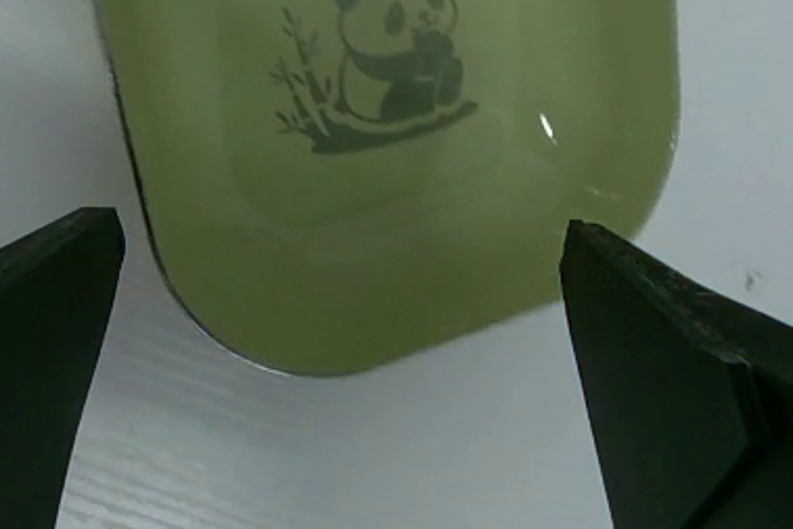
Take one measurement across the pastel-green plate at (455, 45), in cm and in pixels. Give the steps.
Actual size ≈ 14.4 cm
Endpoints: (115, 73), (674, 27)
Size in the image = √((674 − 115)² + (73 − 27)²) = 561 px
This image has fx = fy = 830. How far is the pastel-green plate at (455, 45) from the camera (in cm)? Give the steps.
Depth = focal length × actual size ÷ size in the image = 830 × 14.4 ÷ 561 = 21.3 cm
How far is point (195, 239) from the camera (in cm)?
19.9
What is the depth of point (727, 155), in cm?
28.2
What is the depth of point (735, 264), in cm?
29.3
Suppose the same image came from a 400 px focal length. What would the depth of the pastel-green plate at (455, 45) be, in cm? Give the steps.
Depth = focal length × actual size ÷ size in the image = 400 × 14.4 ÷ 561 = 10.3 cm
